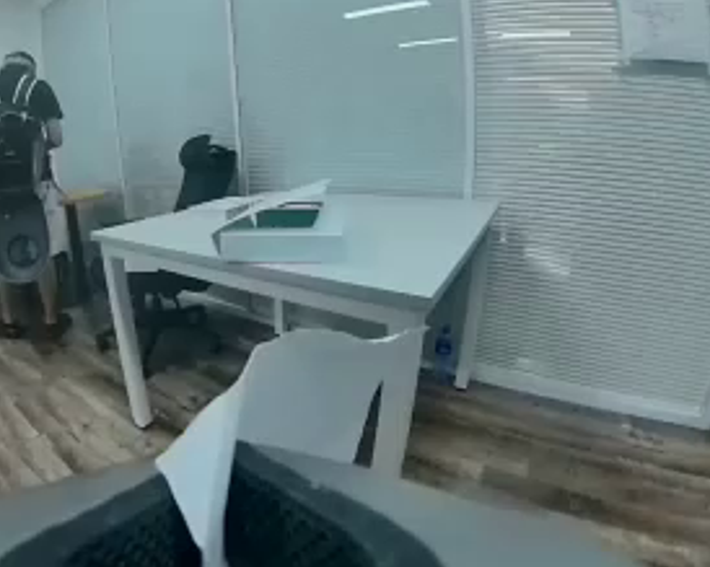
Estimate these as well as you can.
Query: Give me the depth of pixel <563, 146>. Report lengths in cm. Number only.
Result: 132.5
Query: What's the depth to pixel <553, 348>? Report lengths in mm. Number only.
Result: 1560
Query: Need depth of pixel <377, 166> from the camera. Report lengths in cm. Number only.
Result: 160.2
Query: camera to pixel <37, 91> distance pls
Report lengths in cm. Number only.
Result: 130.4
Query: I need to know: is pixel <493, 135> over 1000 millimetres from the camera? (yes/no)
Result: yes
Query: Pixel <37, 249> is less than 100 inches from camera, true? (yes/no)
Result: yes
